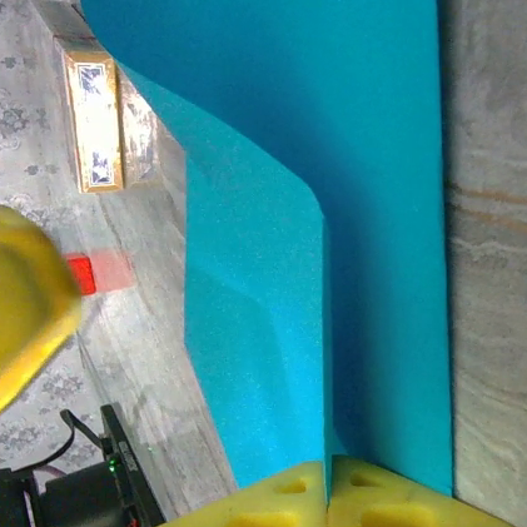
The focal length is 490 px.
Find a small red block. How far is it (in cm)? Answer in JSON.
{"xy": [90, 273], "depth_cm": 38.0}
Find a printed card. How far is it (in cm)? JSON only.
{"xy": [90, 117], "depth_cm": 19.6}
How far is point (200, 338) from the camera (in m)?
0.149
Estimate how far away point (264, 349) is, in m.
0.117
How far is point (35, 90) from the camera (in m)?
0.473
